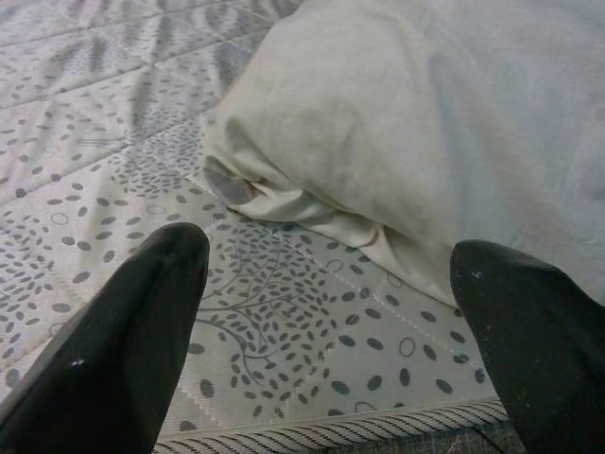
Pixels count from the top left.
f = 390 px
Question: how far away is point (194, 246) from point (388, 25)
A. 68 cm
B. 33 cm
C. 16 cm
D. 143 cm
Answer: C

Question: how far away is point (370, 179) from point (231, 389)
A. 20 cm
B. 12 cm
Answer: B

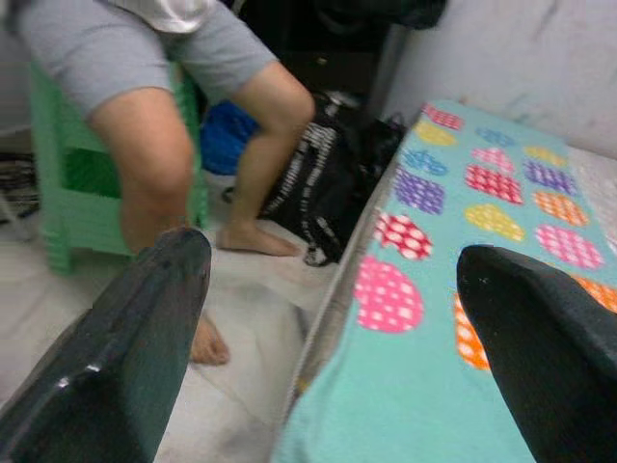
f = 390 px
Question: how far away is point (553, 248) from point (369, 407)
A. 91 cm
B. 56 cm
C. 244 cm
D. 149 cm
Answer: B

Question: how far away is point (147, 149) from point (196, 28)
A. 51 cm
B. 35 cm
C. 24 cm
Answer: B

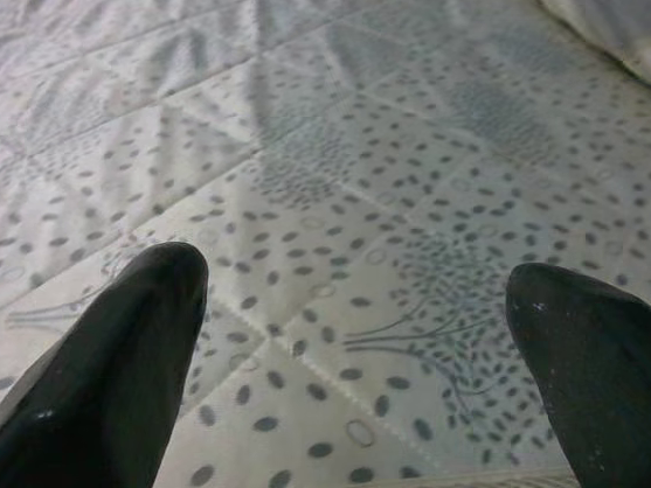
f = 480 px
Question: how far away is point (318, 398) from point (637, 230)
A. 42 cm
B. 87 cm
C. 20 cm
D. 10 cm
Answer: C

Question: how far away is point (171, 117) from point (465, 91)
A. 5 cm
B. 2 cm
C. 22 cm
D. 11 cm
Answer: C

